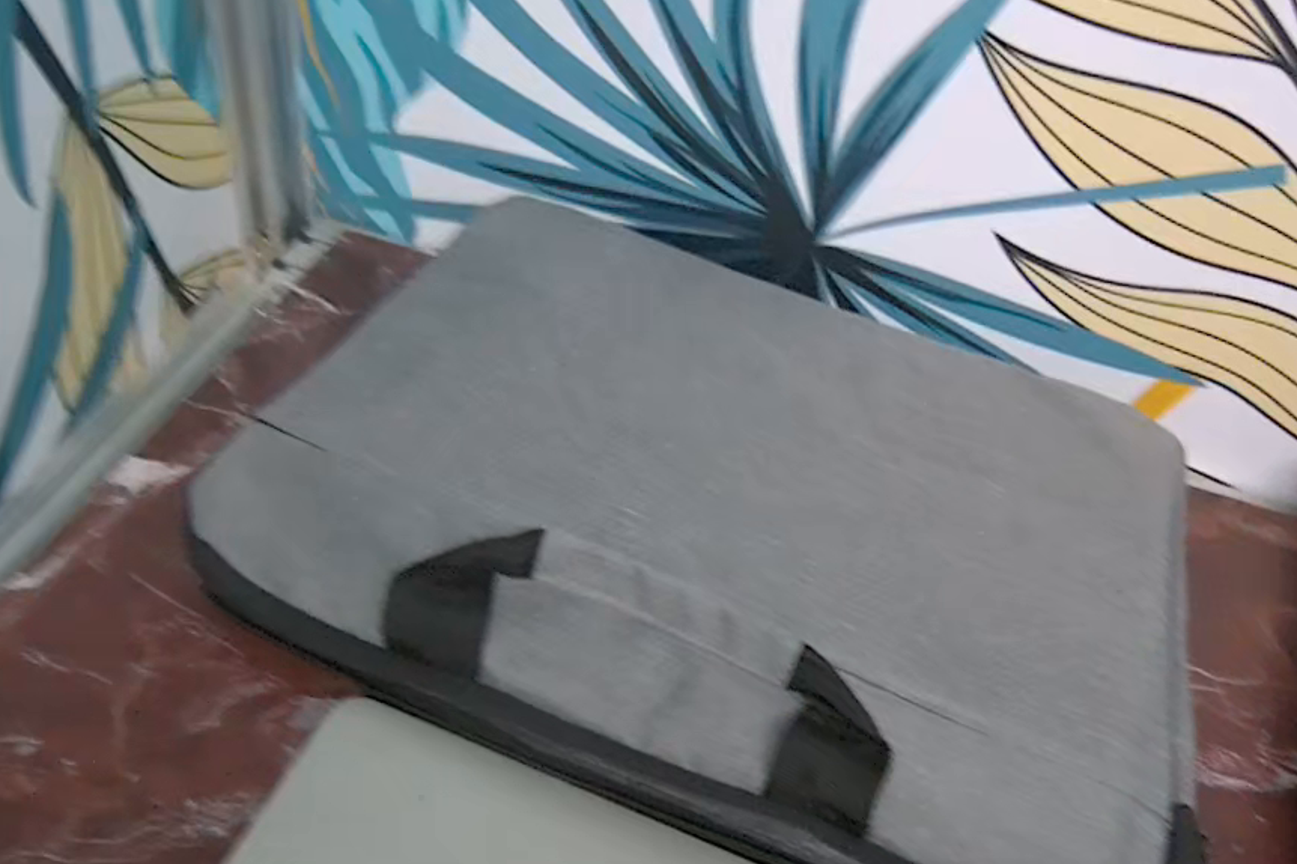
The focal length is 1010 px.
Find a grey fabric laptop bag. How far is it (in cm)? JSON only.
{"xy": [718, 544], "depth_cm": 42.2}
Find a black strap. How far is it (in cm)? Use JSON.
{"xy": [828, 757], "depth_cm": 34.8}
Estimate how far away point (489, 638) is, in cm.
37.3
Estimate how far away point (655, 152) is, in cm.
54.9
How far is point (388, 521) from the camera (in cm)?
40.3
